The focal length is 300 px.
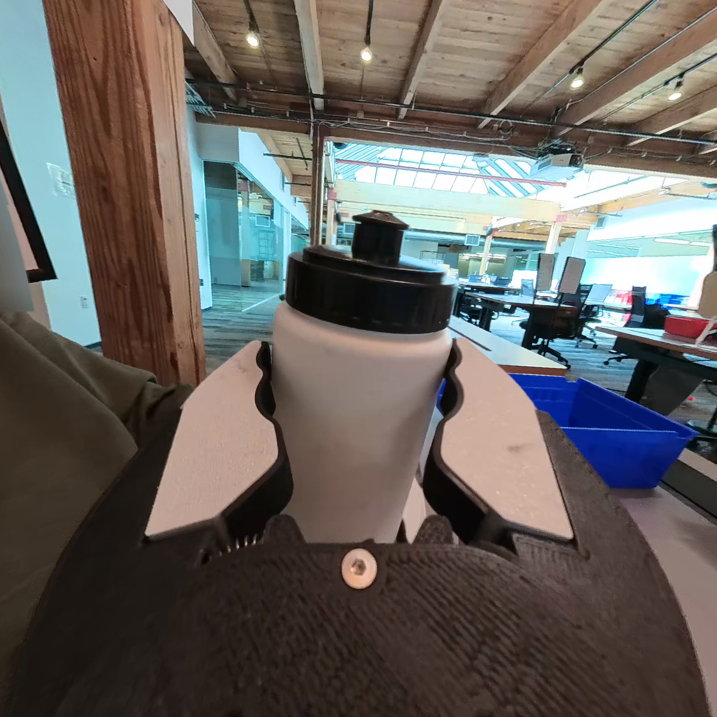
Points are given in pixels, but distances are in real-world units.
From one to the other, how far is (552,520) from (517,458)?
15 mm

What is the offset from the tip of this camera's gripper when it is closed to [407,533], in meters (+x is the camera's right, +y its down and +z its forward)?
(0.029, 0.112, 0.034)

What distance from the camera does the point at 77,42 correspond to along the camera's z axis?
56.2cm

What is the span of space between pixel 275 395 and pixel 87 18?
0.903 metres

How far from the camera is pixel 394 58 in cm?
371.4

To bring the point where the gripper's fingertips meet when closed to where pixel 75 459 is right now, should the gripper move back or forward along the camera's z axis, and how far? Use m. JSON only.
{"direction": "forward", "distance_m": 0.123}

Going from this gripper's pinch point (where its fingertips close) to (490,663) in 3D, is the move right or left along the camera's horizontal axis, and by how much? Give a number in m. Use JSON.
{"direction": "right", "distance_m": 0.018}

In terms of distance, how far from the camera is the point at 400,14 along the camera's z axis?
306.8 centimetres

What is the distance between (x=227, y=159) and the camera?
15.706 ft

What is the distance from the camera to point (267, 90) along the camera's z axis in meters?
4.075

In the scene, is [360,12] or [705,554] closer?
[705,554]

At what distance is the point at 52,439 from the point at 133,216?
0.581 m

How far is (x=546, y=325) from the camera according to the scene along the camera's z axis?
3.346m

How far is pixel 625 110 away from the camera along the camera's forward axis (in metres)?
4.350

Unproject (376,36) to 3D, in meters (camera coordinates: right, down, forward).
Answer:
(0.208, -3.628, 3.392)

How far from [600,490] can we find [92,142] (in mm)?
931

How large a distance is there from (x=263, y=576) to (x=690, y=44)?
5309 mm

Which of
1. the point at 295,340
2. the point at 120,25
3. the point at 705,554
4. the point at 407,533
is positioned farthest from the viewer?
the point at 120,25

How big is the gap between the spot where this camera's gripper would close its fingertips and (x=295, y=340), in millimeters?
48

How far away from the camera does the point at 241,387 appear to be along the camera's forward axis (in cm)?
9.6

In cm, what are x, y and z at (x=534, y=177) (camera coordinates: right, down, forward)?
(291.2, -299.2, 498.5)

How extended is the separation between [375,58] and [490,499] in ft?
17.260

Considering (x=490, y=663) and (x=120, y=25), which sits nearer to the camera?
(x=490, y=663)

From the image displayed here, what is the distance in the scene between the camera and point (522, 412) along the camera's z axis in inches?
3.43

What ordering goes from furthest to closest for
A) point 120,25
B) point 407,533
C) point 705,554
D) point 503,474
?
point 120,25
point 705,554
point 407,533
point 503,474

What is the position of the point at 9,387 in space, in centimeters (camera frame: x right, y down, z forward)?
(-32.2, 2.6, 27.8)

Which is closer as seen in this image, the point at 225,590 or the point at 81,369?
the point at 225,590
